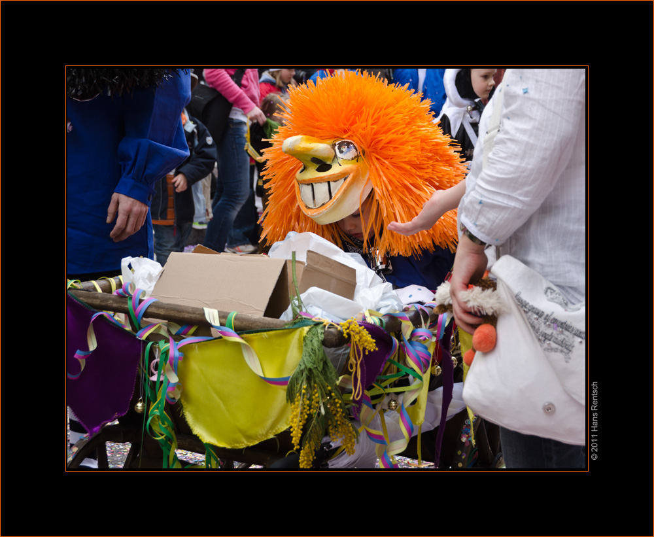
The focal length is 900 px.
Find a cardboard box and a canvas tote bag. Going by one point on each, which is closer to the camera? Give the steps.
Cardboard box: pixel (248, 280), depth ≈ 250.6 cm
Canvas tote bag: pixel (532, 360), depth ≈ 190.4 cm
Depths: 190.4 < 250.6
Closer to the camera: canvas tote bag
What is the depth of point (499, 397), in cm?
192.0
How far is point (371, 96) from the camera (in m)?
2.850
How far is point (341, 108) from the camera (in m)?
2.847
